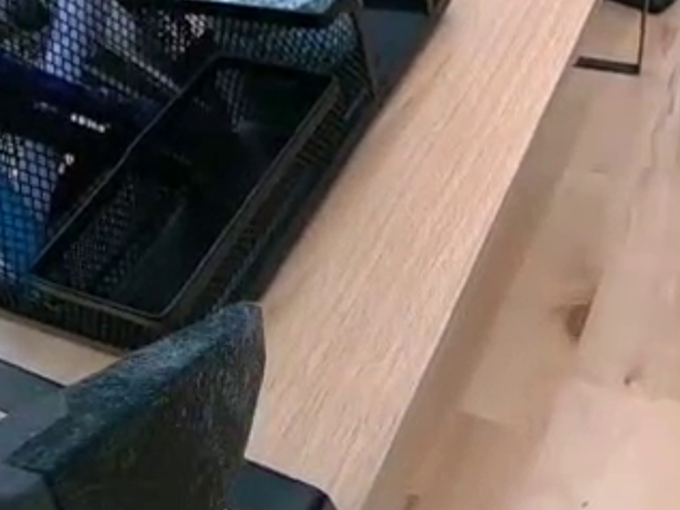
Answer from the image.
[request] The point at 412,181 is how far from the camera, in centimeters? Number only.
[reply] 24.5
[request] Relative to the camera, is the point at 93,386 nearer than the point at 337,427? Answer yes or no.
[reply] yes
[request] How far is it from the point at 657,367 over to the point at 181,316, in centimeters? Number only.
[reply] 24.4
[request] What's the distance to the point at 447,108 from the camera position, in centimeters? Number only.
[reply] 26.6
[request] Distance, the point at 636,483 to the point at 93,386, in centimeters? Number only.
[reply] 28.5
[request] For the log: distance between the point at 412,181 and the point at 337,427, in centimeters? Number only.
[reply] 9.4
